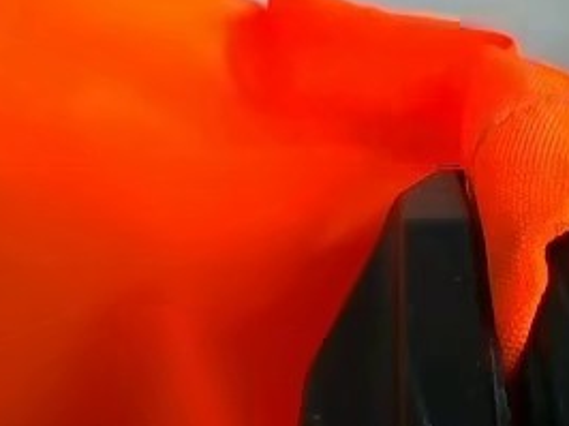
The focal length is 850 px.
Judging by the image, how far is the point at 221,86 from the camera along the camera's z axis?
0.152 m

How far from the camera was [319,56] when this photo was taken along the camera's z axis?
14.8 centimetres

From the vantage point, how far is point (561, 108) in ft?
0.263

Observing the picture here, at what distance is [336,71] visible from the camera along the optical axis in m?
0.145

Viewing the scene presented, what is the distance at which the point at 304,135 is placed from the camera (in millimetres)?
144

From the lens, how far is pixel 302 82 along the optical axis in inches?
5.82

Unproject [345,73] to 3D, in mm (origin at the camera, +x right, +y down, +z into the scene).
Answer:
(11, -24, 144)

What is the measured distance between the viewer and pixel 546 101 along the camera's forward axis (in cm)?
8.1

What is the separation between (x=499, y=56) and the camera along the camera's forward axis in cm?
9.6

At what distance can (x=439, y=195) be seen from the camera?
0.079 metres

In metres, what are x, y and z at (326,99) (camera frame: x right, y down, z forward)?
(0.007, -0.020, 0.145)

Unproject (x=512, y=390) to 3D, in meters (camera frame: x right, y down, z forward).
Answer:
(0.018, 0.014, 0.065)
